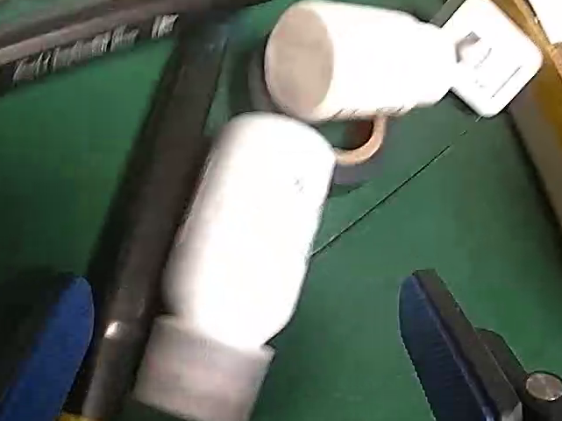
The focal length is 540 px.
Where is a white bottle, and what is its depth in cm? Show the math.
Location: (238, 255)
Edge pixels: (172, 247), (301, 290)
Size in pixels = √((301 - 172)² + (290 - 247)²) = 136 px
True size ≈ 3.3 cm
Depth = focal length · true size / size in pixels = 540 · 3.3 / 136 = 13.1 cm
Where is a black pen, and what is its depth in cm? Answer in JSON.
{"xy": [152, 207], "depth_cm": 13.7}
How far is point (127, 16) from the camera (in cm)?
15.5
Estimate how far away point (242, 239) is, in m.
0.127
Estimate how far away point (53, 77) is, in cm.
15.6
